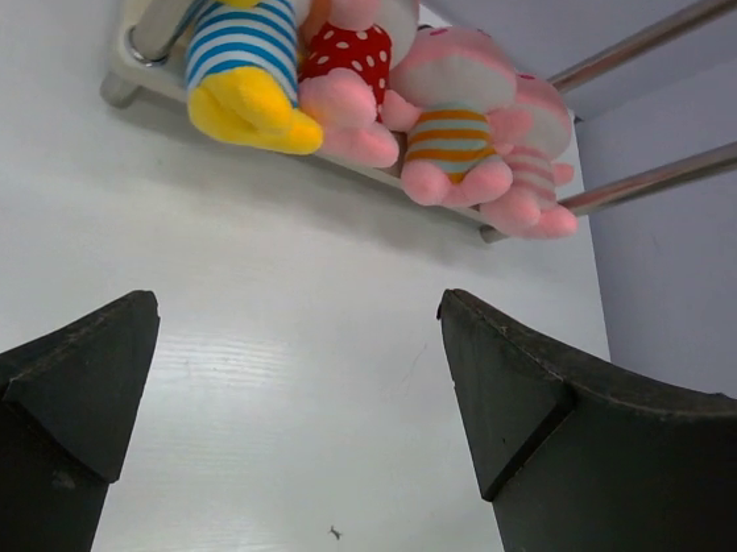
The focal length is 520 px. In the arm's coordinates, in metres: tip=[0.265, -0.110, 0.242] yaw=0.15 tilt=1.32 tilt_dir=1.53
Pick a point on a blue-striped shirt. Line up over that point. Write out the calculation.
Blue-striped shirt: pixel (257, 37)
Spot straight below the gripper: (83, 377)
Gap right in the image ≈ 0.032 m
Gap up in the image ≈ 0.183 m
Image right, in the arm's axes = (cos(yaw), sin(yaw)) = (cos(0.15), sin(0.15)) = (0.989, 0.149)
Image up, in the arm's axes = (-sin(yaw), cos(yaw)) = (-0.149, 0.989)
Move = gap right * image right + gap up * image up = 0.032 * (0.989, 0.149) + 0.183 * (-0.149, 0.989) = (0.004, 0.186) m
New position = tip + move = (0.265, -0.110) + (0.004, 0.186) = (0.269, 0.076) m
Distance to move = sqrt(0.004^2 + 0.186^2) = 0.186 m
Lined up before the move (within 0.02 m)? 0.186 >= 0.02, so no
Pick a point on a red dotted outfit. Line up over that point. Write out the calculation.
Red dotted outfit: pixel (363, 52)
Spot straight below the gripper: (83, 377)
Gap right in the image ≈ 0.118 m
Gap up in the image ≈ 0.220 m
Image right, in the arm's axes = (cos(yaw), sin(yaw)) = (cos(0.15), sin(0.15)) = (0.989, 0.149)
Image up, in the arm's axes = (-sin(yaw), cos(yaw)) = (-0.149, 0.989)
Move = gap right * image right + gap up * image up = 0.118 * (0.989, 0.149) + 0.220 * (-0.149, 0.989) = (0.084, 0.235) m
New position = tip + move = (0.265, -0.110) + (0.084, 0.235) = (0.349, 0.125) m
Distance to move = sqrt(0.084^2 + 0.235^2) = 0.250 m
Lined up before the move (within 0.02 m)? 0.250 >= 0.02, so no
